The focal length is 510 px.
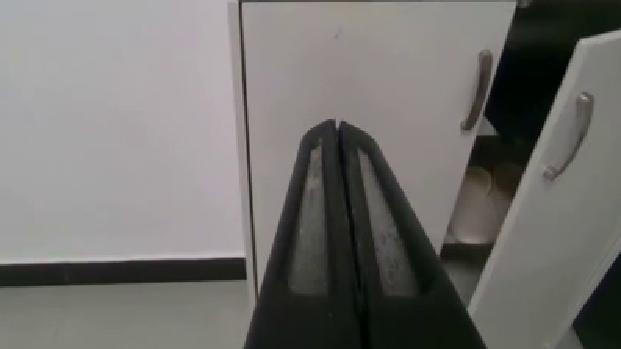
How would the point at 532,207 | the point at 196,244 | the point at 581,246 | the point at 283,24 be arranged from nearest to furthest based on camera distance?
1. the point at 283,24
2. the point at 532,207
3. the point at 581,246
4. the point at 196,244

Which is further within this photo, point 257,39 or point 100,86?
point 100,86

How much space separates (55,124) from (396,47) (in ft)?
1.885

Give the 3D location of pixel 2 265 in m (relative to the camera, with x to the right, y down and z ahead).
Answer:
(-0.593, 0.174, 0.966)

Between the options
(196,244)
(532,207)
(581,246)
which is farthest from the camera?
(196,244)

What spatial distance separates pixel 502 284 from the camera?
60.3cm

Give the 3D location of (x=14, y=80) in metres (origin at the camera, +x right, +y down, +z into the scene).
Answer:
(-0.426, -0.135, 0.718)

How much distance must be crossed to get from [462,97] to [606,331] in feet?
2.182

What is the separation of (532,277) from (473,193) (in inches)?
7.17

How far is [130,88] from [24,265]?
0.474 m

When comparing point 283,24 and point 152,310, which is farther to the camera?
point 152,310

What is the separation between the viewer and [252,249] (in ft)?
1.934

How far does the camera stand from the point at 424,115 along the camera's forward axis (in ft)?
1.616

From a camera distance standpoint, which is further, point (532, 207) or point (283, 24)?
point (532, 207)

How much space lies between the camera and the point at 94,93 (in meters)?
0.743

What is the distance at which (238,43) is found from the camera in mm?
410

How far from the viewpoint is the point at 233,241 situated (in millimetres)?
980

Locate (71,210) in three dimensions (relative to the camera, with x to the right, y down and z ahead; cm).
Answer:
(-42.6, 6.4, 89.8)

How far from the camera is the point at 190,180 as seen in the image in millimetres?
872

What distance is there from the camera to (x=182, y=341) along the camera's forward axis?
95.7 centimetres

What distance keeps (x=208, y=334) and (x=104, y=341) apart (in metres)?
0.194

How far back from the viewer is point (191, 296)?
1.019 metres

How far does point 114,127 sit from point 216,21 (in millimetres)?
245
